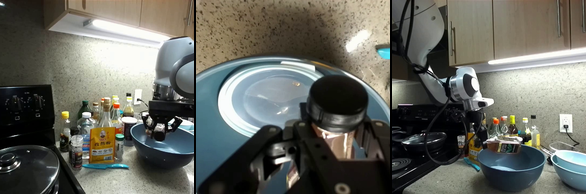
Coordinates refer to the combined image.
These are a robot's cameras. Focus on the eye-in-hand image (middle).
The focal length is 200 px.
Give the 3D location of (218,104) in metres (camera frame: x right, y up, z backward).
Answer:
(-0.113, -0.012, -0.302)

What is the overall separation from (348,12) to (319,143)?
230 mm

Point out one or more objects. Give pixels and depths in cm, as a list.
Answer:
- black cap (337,104): 13.0 cm

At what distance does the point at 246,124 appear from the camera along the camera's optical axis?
33.9cm

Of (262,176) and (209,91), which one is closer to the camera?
(262,176)

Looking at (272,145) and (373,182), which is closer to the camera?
(373,182)

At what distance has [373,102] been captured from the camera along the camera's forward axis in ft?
0.722

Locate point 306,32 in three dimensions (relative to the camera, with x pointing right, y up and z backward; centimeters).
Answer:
(1.9, 9.3, -28.7)

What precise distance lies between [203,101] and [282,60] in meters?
0.152

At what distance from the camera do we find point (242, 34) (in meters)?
0.289

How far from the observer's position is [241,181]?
0.083m

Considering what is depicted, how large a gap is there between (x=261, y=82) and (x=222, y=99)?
2.51 inches

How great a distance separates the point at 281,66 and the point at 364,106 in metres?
0.154

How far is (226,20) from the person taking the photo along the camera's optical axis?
0.279 m

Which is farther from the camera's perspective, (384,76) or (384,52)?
(384,76)

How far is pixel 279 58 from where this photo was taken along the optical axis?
0.178 metres

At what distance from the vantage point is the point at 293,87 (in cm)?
31.3

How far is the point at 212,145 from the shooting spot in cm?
29.4
